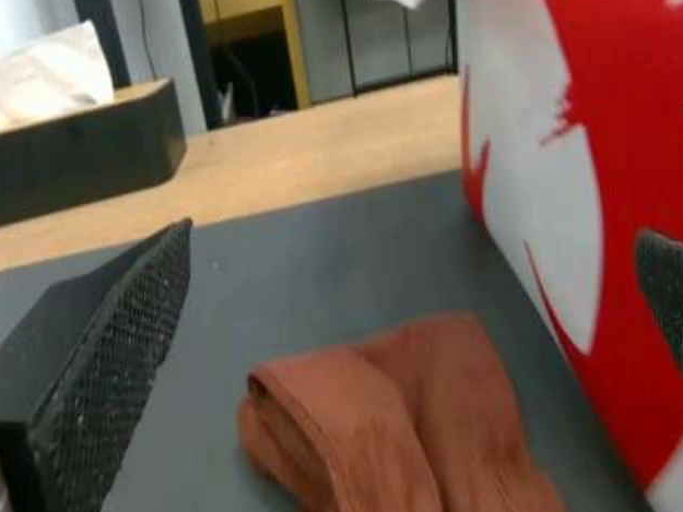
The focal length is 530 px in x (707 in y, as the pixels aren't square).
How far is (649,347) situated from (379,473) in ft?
0.326

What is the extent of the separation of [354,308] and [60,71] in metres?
0.427

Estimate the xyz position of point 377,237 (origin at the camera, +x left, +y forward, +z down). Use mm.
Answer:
(-29, 422, -12)

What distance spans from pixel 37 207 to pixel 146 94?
0.161 m

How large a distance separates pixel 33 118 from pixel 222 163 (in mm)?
206

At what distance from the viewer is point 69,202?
2.013 ft

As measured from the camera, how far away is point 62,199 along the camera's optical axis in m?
0.612

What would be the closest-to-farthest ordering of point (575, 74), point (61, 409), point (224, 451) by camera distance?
1. point (61, 409)
2. point (575, 74)
3. point (224, 451)

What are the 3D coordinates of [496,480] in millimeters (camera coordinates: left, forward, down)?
(-56, 193, 61)

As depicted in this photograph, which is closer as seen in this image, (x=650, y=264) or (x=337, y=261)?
(x=650, y=264)

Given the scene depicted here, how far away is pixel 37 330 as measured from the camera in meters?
0.086

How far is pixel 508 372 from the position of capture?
0.911ft

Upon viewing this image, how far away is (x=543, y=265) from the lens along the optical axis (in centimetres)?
24.5

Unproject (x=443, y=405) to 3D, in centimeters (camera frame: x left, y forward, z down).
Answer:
(-4.5, 23.7, 4.9)

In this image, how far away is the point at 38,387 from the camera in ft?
0.248

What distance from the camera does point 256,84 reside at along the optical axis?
2.368 m

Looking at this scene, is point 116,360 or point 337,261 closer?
point 116,360

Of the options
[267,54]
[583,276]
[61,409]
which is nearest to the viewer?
[61,409]

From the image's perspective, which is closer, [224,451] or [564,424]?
[564,424]

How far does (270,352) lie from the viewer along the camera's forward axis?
338 mm

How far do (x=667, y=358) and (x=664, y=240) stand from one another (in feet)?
0.246

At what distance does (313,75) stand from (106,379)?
2.668 m

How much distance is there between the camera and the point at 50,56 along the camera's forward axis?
1.891ft
